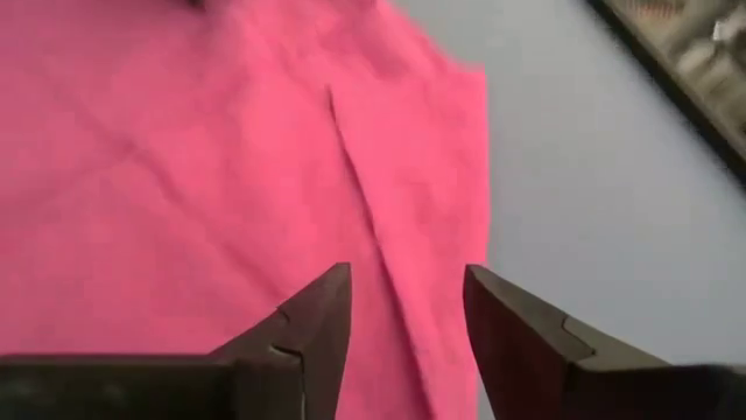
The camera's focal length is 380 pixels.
**Aligning with the cloth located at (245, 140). Lateral correction? Vertical correction? No need to be exact. Spell it out.**
eight centimetres left, then two centimetres up

**Tell me whether the jaws would still fall short of the cloth once pushed 4 centimetres along their axis.**
yes

